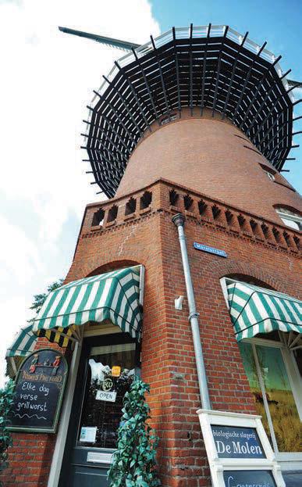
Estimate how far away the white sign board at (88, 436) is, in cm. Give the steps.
Opposite edges: (79, 435), (96, 435)
Actual span ≈ 26.0 cm
Apparent span = 96 − 79 = 17 px
Focal length ≈ 260 px
Depth = focal length × actual span / apparent span = 260 × 26.0 / 17 = 397.6 cm
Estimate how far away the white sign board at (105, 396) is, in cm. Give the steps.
Opposite edges: (95, 394), (116, 397)
Actual span ≈ 34.5 cm
Apparent span = √((116 − 95)² + (397 − 394)²) = 21 px
Depth = focal length × actual span / apparent span = 260 × 34.5 / 21 = 427.1 cm
